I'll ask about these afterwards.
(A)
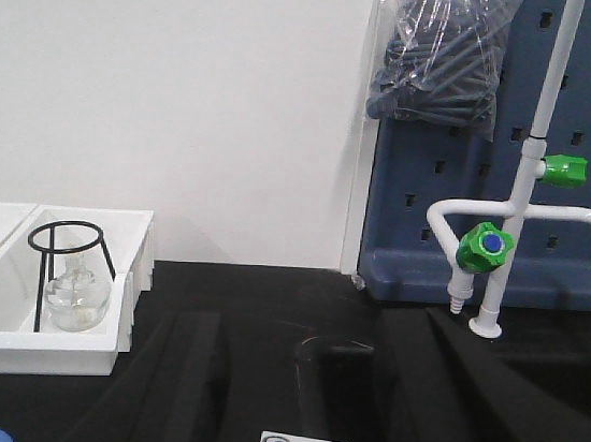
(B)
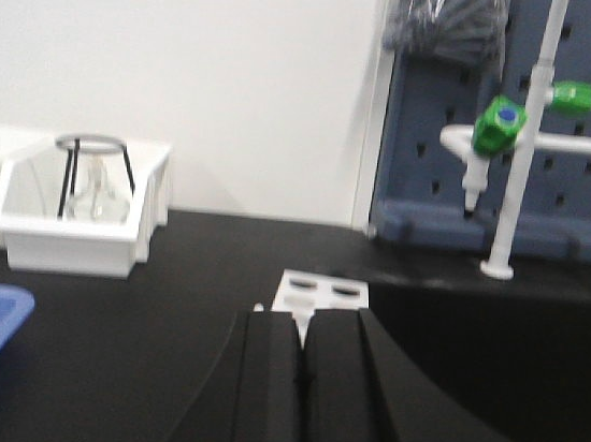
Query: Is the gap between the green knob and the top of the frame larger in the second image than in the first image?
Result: no
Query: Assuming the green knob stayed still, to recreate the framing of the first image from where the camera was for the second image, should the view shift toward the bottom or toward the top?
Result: toward the top
